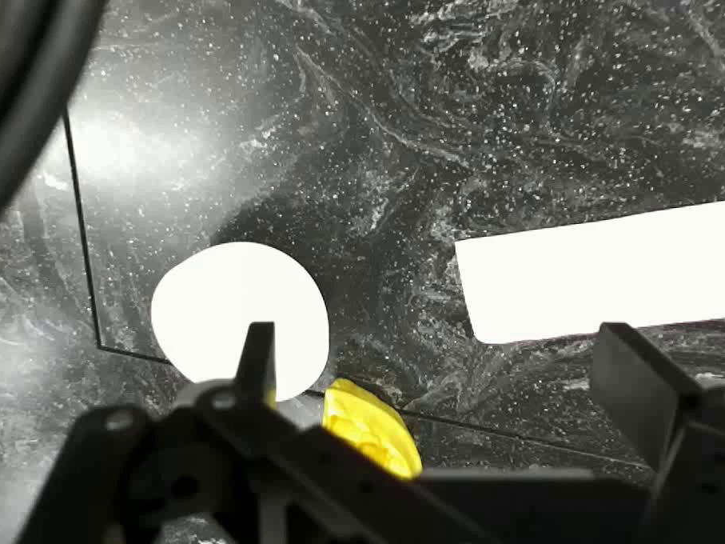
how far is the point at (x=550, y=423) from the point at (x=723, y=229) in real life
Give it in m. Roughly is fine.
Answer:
0.17 m
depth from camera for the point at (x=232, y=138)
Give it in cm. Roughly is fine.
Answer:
36 cm
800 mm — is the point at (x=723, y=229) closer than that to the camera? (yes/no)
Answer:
yes
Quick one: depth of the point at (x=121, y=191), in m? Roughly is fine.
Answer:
0.39 m
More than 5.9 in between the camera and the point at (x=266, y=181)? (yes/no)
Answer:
yes
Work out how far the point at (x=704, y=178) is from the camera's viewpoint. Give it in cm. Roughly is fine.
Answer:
33 cm
